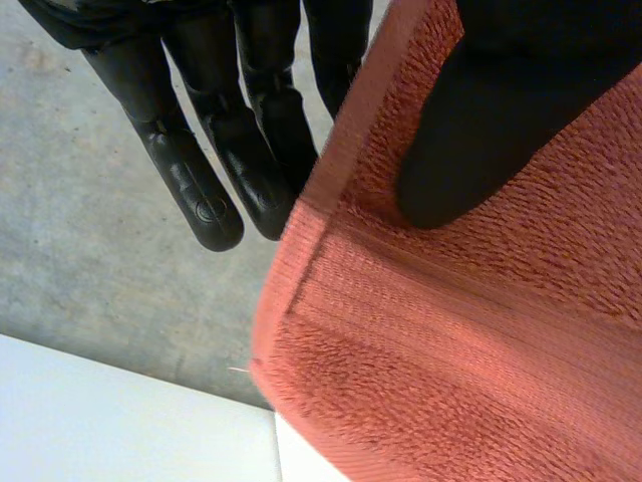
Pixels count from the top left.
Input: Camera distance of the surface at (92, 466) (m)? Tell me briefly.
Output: 0.342 m.
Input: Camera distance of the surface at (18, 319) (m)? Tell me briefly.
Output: 0.478 m.
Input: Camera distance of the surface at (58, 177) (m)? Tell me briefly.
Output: 0.462 m.
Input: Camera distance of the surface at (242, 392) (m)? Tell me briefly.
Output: 0.543 m.
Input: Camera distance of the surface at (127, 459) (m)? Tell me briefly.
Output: 0.362 m.
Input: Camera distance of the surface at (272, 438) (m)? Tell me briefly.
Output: 0.473 m.
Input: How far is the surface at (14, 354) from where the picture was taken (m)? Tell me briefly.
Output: About 0.443 m.
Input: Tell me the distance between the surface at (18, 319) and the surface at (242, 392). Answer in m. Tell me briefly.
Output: Roughly 0.292 m.
